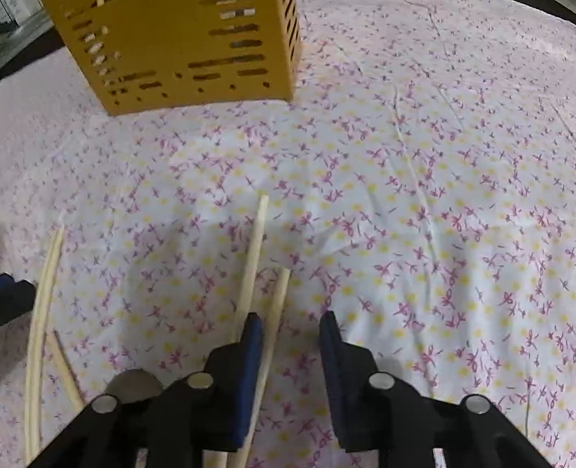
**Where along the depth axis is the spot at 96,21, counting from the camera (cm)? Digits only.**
14.1

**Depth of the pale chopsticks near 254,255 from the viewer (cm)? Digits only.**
14.7

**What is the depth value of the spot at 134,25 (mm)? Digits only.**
147

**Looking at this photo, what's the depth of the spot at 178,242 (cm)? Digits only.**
15.5

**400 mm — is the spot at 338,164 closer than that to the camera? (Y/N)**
Y

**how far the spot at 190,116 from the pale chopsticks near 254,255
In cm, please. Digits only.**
11.5

